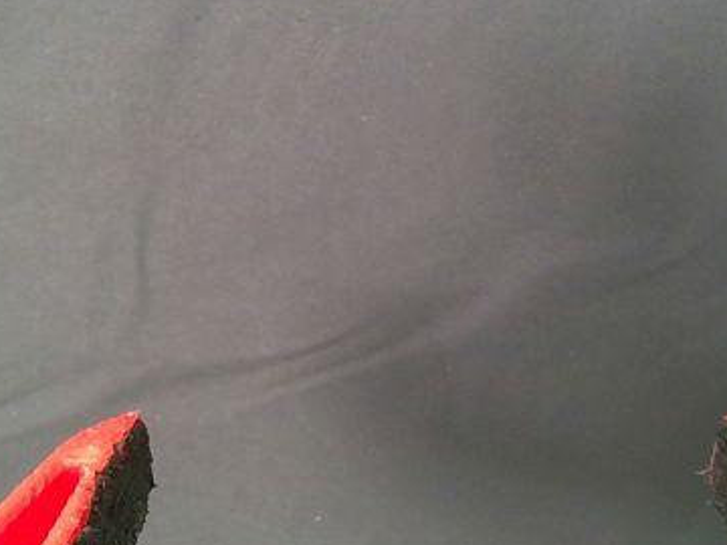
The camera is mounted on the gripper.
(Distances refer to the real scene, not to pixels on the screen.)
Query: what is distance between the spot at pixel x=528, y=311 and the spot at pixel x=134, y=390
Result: roughly 9.8 cm
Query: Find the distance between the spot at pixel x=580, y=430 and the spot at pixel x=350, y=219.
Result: roughly 7.5 cm
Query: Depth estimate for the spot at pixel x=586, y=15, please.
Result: roughly 15.4 cm
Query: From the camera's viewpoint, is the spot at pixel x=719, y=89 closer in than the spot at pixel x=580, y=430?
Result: yes
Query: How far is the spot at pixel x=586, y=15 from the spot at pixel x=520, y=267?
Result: roughly 5.5 cm
